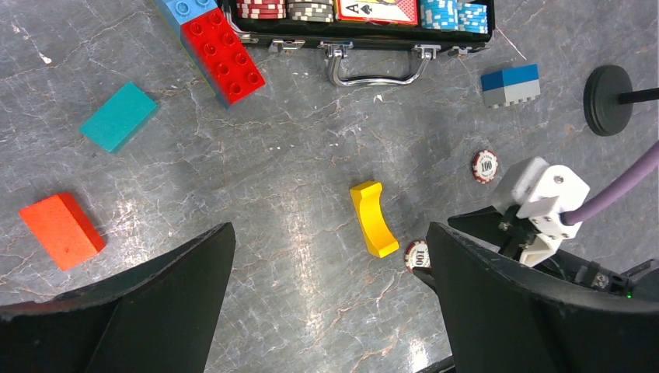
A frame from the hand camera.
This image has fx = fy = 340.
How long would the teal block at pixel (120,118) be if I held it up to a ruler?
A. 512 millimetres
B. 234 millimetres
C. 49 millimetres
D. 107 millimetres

C

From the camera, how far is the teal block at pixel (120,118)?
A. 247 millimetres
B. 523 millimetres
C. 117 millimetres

A

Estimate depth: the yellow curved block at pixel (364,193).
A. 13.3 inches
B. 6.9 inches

A

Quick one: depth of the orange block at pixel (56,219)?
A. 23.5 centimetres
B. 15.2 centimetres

A

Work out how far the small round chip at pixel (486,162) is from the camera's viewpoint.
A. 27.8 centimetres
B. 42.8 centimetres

B

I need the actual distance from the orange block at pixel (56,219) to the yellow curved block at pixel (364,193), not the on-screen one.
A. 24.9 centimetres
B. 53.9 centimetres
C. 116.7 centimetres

A

